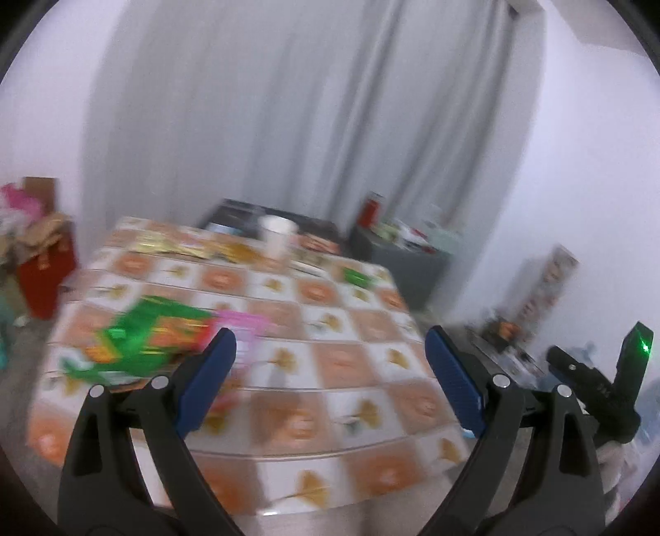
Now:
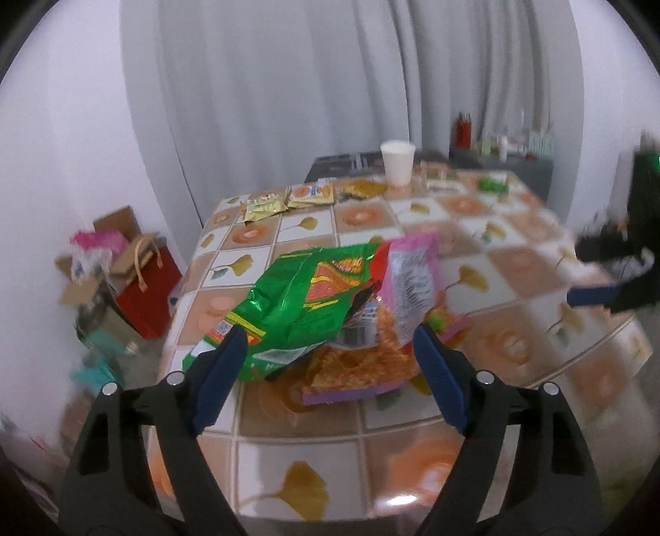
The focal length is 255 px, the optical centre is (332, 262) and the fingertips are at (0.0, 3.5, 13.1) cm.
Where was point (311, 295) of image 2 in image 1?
[151, 341]
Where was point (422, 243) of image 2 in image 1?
[249, 323]
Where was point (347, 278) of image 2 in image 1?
[182, 335]
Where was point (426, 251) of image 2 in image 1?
[252, 330]
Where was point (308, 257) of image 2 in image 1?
[163, 306]
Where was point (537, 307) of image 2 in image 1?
[336, 398]
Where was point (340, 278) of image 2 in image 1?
[177, 334]
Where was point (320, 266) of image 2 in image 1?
[165, 319]
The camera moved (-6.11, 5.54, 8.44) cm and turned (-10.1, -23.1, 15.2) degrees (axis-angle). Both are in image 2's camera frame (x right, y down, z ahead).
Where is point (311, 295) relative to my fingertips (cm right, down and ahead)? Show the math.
Same point in image 1: (151, 341)
Lens distortion: too large to triangulate
Estimated depth ≈ 23.7 cm
Right of the camera = (x - centre x) * depth / focal length = (311 - 332) * 23.7 / 255 = -2.0 cm
Down from the camera = (y - centre y) * depth / focal length = (295 - 262) * 23.7 / 255 = 3.1 cm
Offset = (right, down, depth) - fingertips = (-2.0, 3.1, 23.7) - (0.0, 3.5, 13.1) = (-2.0, -0.4, 10.6) cm
Would closing now pinch that exact spot? no
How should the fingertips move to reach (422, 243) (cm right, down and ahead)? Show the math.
Same point in image 1: (249, 323)
Lens distortion: too large to triangulate
Estimated depth ≈ 28.3 cm
Right of the camera ≈ 10.5 cm
Down from the camera ≈ -2.3 cm
Offset = (right, down, depth) - fingertips = (10.5, -2.3, 28.3) - (0.0, 3.5, 13.1) = (10.5, -5.8, 15.2) cm
Would closing now pinch that exact spot? no
